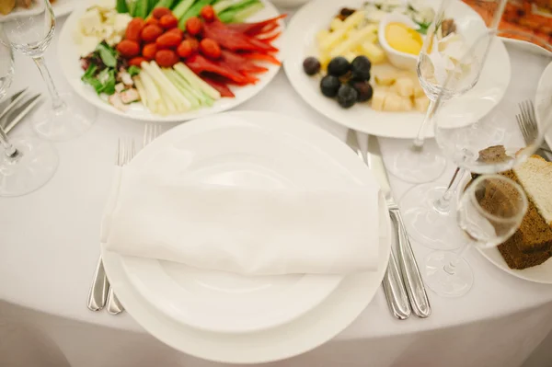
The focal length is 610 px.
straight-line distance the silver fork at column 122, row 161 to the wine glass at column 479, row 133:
367 millimeters.
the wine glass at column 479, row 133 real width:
101 millimeters.
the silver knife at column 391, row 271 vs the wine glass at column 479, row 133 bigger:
The wine glass.
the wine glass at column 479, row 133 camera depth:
607 millimeters.
